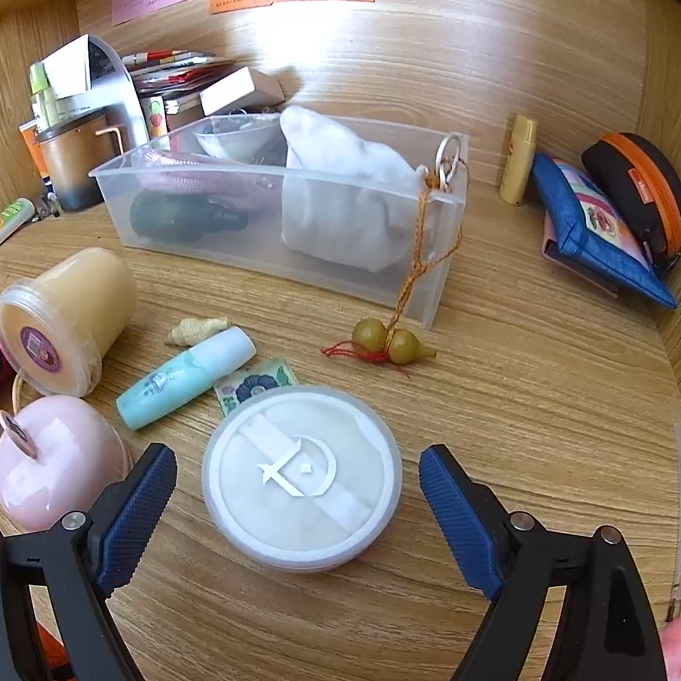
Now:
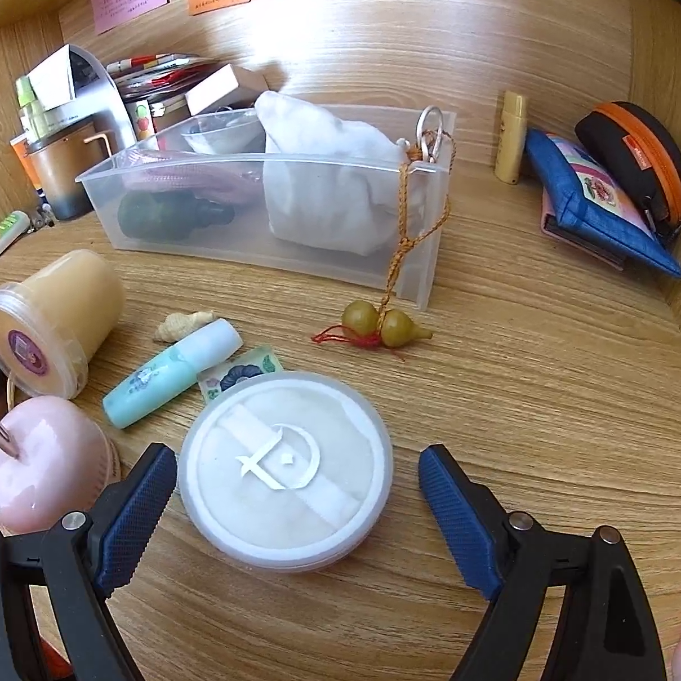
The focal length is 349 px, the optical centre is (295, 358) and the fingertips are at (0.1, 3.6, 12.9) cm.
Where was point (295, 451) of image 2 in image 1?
[313, 461]
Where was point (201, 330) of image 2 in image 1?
[216, 337]
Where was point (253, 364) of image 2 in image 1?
[268, 374]
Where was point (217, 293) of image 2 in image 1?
[228, 299]
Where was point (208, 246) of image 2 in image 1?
[219, 251]
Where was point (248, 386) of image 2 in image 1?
[268, 397]
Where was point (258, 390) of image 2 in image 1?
[277, 401]
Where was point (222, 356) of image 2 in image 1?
[237, 364]
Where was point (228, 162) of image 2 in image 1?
[249, 173]
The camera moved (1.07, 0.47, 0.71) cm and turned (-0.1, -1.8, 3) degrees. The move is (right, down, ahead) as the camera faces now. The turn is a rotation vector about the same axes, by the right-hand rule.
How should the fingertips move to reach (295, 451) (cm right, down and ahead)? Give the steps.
Same point in image 1: (313, 461)
Lens distortion: small
Without the rotation = (313, 461) rotated by (0.1, 1.8, -3) degrees = (329, 459)
Parallax in x = 329 − 295 = 34 px
Pixels from centre = 329 − 295 = 34 px
Depth = (focal length × move right − pixels from centre × move ahead) / parallax = (349 × 1.07 − 34 × 0.71) / 34 = (373.43 − 24.14) / 34 = 349.29 / 34 = 10.3 cm
Right of the camera = (x − centre x) × depth / focal length = (295 − 295) × 10.3 / 349 = 0.0 cm
Down from the camera = (y − centre y) × depth / focal length = (451 − 358) × 10.3 / 349 = 2.7 cm
From the fingertips = (right, down, depth) − fingertips = (0.0, 2.7, 10.3) − (0.1, 3.6, 12.9) = (-0.1, -0.9, -2.6) cm
Between the fingers? maybe
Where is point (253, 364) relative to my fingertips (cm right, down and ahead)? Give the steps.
Same point in image 1: (268, 374)
Lens distortion: small
Without the rotation = (268, 374) rotated by (0.1, 1.8, -3) degrees = (280, 374)
Parallax in x = 280 − 253 = 27 px
Pixels from centre = 280 − 295 = -15 px
Depth = (focal length × move right − pixels from centre × move ahead) / parallax = (349 × 1.07 − (-15) × 0.71) / 27 = (373.43 − (-10.65)) / 27 = 384.08 / 27 = 14.2 cm
Right of the camera = (x − centre x) × depth / focal length = (253 − 295) × 14.2 / 349 = -1.7 cm
Down from the camera = (y − centre y) × depth / focal length = (364 − 358) × 14.2 / 349 = 0.2 cm
From the fingertips = (right, down, depth) − fingertips = (-1.7, 0.2, 14.2) − (0.1, 3.6, 12.9) = (-1.8, -3.4, 1.3) cm
Between the fingers? no
